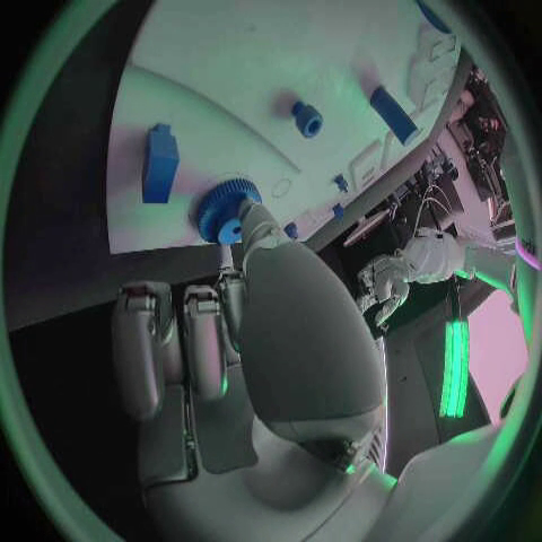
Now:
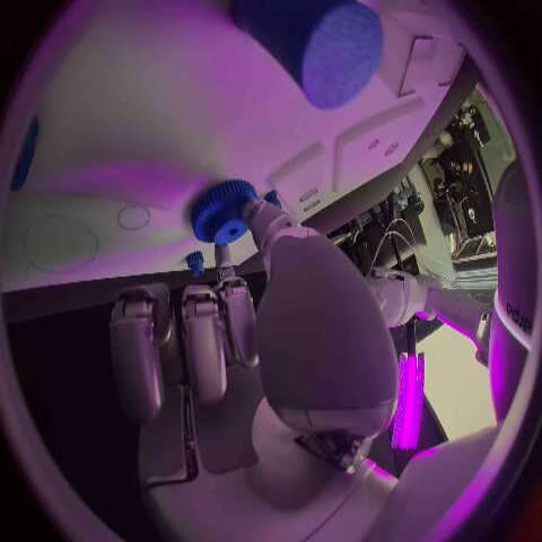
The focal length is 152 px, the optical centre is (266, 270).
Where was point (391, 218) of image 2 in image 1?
[426, 186]
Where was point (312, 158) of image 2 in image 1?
[372, 153]
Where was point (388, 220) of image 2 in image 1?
[424, 189]
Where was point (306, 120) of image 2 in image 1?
[371, 133]
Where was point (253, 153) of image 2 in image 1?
[346, 154]
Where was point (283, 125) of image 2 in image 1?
[362, 138]
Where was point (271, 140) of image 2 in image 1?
[355, 146]
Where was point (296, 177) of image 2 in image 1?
[363, 166]
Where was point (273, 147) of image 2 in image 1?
[354, 150]
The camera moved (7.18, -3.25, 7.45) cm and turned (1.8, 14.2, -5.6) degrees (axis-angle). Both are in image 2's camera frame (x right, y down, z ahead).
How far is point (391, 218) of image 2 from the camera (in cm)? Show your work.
In image 1: (426, 186)
Lens distortion: too large to triangulate
Depth ≈ 55.1 cm
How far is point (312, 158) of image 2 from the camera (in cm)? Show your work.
In image 1: (372, 153)
Lens distortion: too large to triangulate
Depth ≈ 10.9 cm
